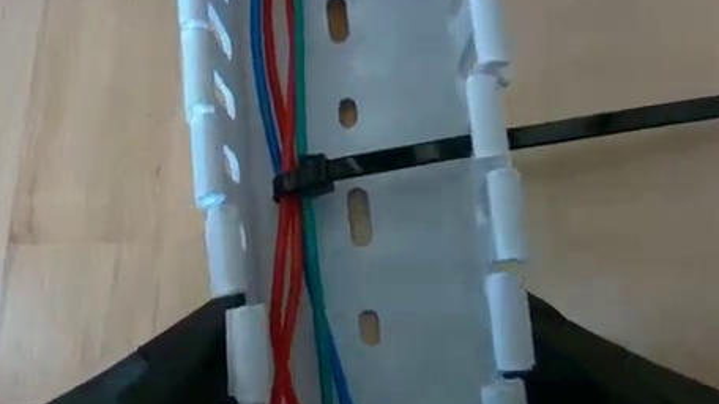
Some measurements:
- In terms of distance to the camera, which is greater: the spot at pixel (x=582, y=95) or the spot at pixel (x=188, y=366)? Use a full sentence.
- Comparing the spot at pixel (x=188, y=366) and the spot at pixel (x=582, y=95), the more distant object is the spot at pixel (x=582, y=95).
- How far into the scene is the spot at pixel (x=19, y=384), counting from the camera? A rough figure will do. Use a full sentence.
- Relative to the camera, the spot at pixel (x=19, y=384) sits at a depth of 11 centimeters.
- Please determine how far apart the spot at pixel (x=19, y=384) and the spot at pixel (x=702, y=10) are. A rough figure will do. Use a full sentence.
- The direct distance between the spot at pixel (x=19, y=384) and the spot at pixel (x=702, y=10) works out to 16 centimeters.
